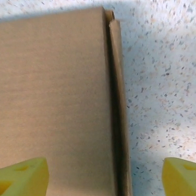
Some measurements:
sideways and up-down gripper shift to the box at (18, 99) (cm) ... left: 6 and up: 0
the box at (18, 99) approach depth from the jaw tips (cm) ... 6
